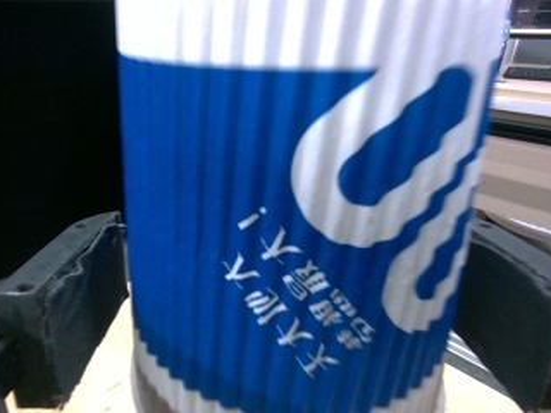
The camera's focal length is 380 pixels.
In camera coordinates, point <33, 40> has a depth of 961 mm.
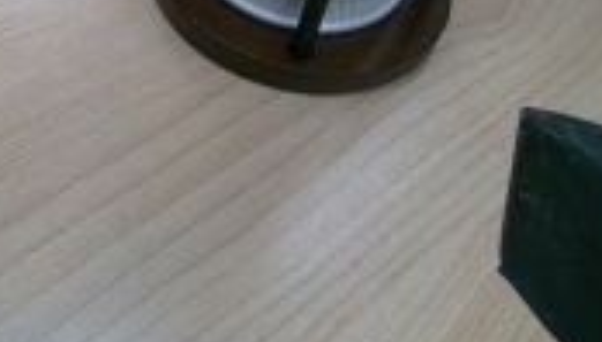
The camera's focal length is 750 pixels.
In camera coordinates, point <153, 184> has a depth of 212 mm.
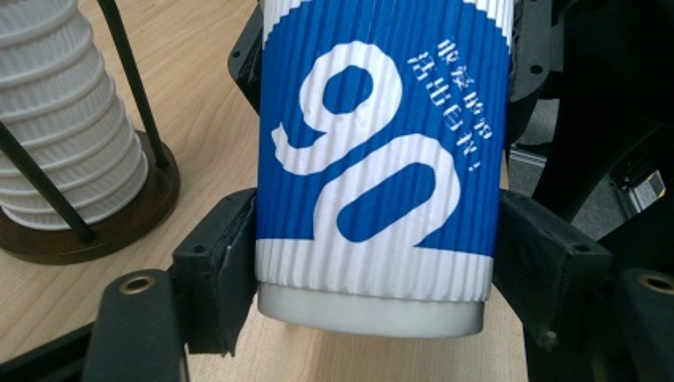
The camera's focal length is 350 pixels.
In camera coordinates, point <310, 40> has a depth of 69 mm.
